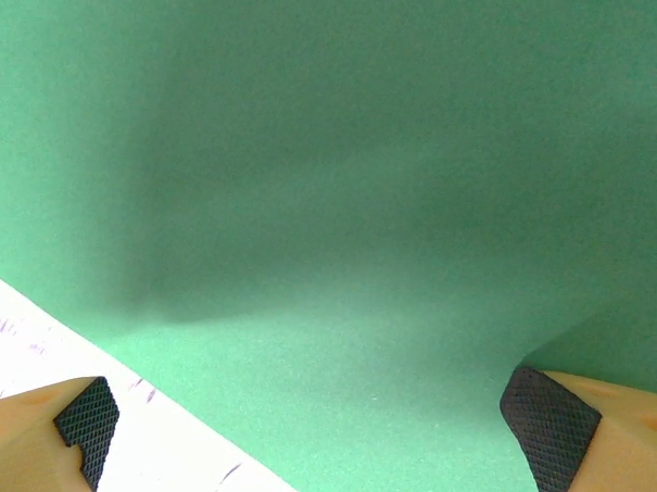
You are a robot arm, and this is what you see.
Query: What move in the plane normal to the approach direction makes the tool tip face the green sheet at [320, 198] head-on? Answer in a sentence.
Result: The move is 0.1 centimetres right and 4.0 centimetres up.
Query: Along the gripper's forward direction, how far do the fingertips have left to the green sheet? Tell me briefly.
Result: 1.5 centimetres ahead.
Query: Please report the left/right offset of the paper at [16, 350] from the gripper. Tell me briefly.
Result: Should be 9.1 centimetres left.
Query: Along the approach vector, what's the offset from the TCP to the paper? Tell me briefly.
Result: 3.1 centimetres along the approach axis.
